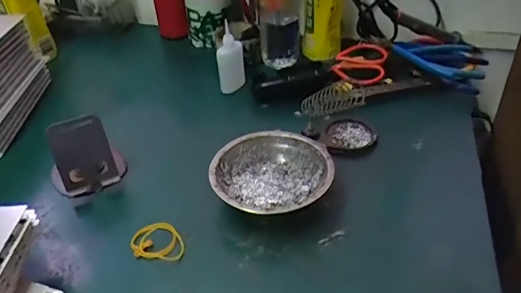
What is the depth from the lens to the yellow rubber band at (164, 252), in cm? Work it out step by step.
Opposite edges: (129, 244), (184, 244)
True size across the view ~ 5.6 cm
Size in pixels = 184 - 129 = 55 px
Focal length ~ 440 px
Distance = focal length * true size / size in pixels = 440 * 5.6 / 55 = 44.8 cm
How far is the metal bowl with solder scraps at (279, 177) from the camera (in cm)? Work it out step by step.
Opposite edges: (208, 178), (334, 166)
True size across the view ~ 13.8 cm
Size in pixels = sqrt((334 - 208)**2 + (178 - 166)**2) = 127 px
Distance = focal length * true size / size in pixels = 440 * 13.8 / 127 = 47.8 cm
